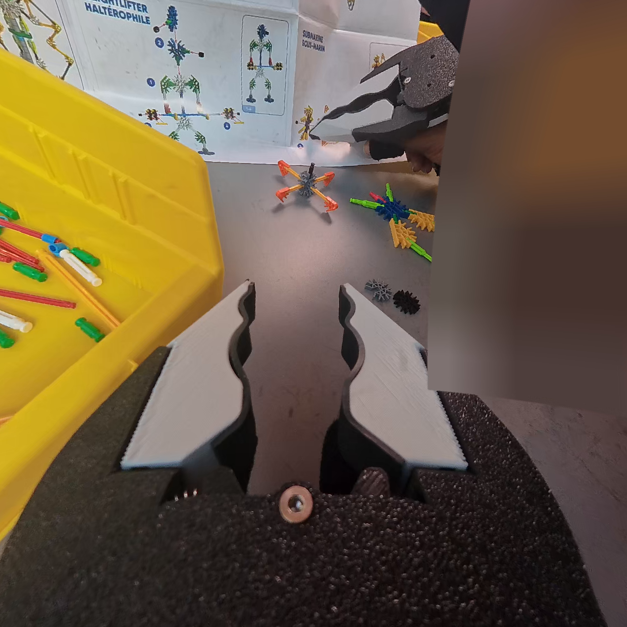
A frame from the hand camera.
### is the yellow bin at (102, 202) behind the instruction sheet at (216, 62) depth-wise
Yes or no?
No.

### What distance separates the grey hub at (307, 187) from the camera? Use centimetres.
29.0 centimeters.

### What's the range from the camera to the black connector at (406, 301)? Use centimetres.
24.7 centimeters.

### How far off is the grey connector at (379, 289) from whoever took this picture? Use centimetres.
24.9 centimeters.

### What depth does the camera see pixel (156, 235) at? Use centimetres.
15.2 centimeters.

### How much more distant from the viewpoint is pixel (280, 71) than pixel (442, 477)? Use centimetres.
24.0 centimeters.

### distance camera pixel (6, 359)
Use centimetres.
14.2 centimeters.

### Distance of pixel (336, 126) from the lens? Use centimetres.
31.3 centimeters.

